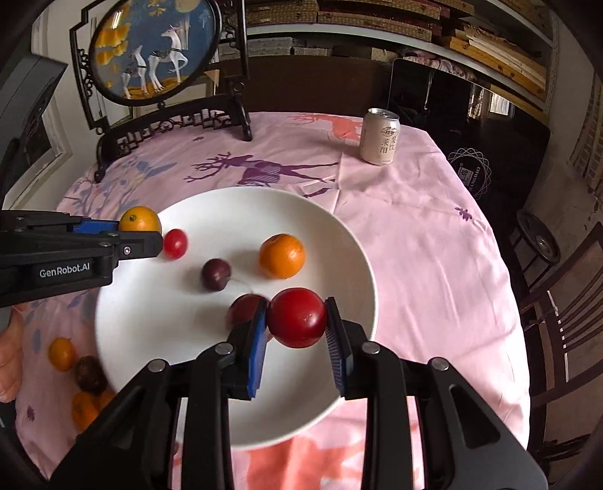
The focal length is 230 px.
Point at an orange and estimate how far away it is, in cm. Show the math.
Position in the image: (281, 252)
Endpoints: (259, 256), (305, 256)
Span in the image = 305 - 259 = 46 px
Physical span ≈ 3.8 cm
Distance from the camera = focal length · physical span / span in the image = 230 · 3.8 / 46 = 19.0 cm
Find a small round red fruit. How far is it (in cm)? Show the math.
Position in the image: (296, 319)
Endpoints: (296, 287), (296, 348)
Span in the image = 348 - 287 = 61 px
Physical span ≈ 2.9 cm
Distance from the camera = focal length · physical span / span in the image = 230 · 2.9 / 61 = 10.9 cm
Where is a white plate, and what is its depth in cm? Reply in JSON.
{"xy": [155, 310], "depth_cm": 18.4}
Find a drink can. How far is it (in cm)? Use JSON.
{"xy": [380, 133], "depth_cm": 31.9}
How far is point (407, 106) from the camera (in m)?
0.795
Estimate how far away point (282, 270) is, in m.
0.188
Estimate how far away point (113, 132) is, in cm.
36.1
